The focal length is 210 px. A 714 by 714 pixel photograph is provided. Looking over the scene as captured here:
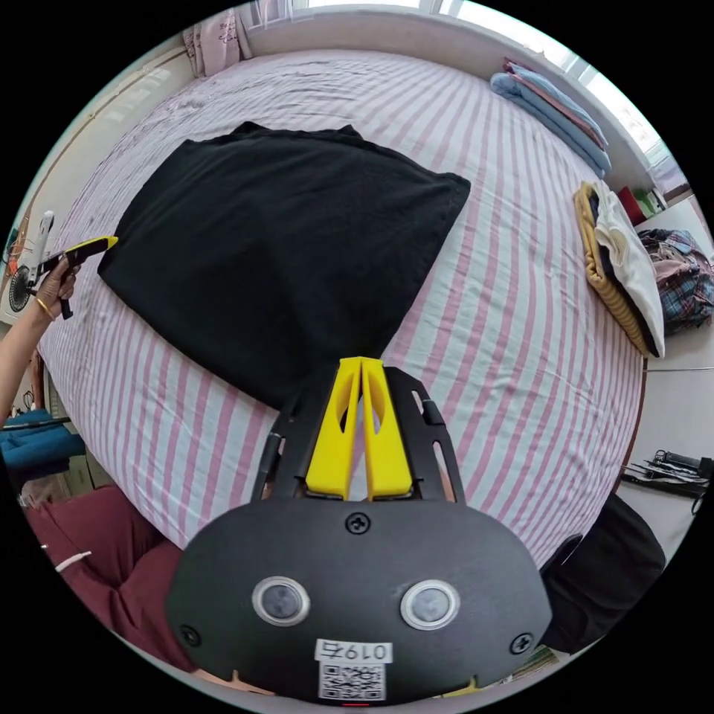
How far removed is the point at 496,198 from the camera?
0.252 metres

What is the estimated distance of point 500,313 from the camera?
0.239m

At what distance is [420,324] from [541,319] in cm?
20.5

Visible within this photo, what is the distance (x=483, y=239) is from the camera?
246 mm

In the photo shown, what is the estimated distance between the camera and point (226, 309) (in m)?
0.210

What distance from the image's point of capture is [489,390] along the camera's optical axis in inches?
9.32

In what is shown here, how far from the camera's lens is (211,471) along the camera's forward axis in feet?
0.728

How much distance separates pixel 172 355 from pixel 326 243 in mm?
259

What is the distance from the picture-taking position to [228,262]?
0.210 metres

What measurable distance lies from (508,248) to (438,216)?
130mm

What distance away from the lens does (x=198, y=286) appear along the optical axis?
8.13 inches

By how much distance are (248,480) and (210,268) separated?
0.904 ft

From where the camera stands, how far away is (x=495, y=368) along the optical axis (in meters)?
0.237

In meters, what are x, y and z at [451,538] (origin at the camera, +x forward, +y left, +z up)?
(0.039, -0.024, -0.046)

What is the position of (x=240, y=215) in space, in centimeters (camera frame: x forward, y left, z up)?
(21.5, 16.3, 20.1)

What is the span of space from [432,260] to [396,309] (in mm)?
81

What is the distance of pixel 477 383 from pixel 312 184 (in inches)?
13.49

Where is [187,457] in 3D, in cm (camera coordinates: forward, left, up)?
(22.1, 25.0, -13.7)
